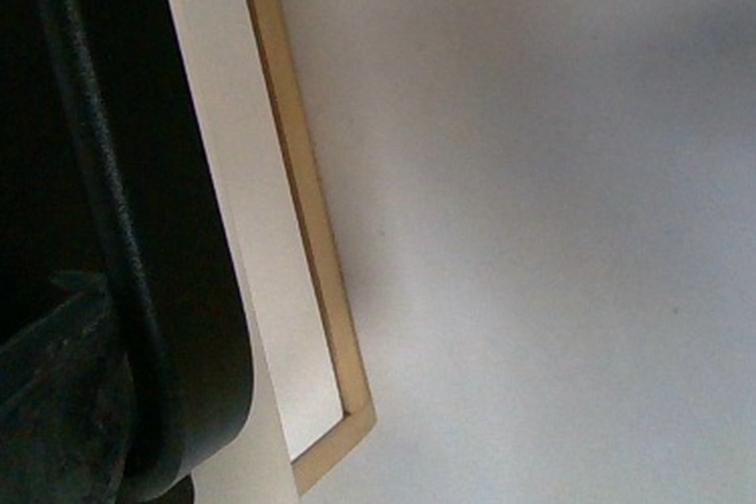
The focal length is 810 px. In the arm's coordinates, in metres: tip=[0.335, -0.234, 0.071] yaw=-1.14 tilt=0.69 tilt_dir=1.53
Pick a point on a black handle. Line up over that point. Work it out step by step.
Black handle: pixel (39, 43)
Where the gripper would land: (749, 131)
Offset right in the picture ~ -0.037 m
Offset up in the picture ~ 0.032 m
Picture right, in the arm's axes = (cos(yaw), sin(yaw)) = (cos(-1.14), sin(-1.14)) = (0.418, -0.909)
Picture up, in the arm's axes = (-sin(yaw), cos(yaw)) = (0.909, 0.418)
Move = offset right * picture right + offset up * picture up = -0.037 * (0.418, -0.909) + 0.032 * (0.909, 0.418) = (0.014, 0.047) m
Target = tip + move = (0.335, -0.234) + (0.014, 0.047) = (0.349, -0.187) m
Length of the move = sqrt(0.014**2 + 0.047**2) = 0.049 m
Lined up before moving (within 0.02 m)? 0.049 >= 0.02, so no
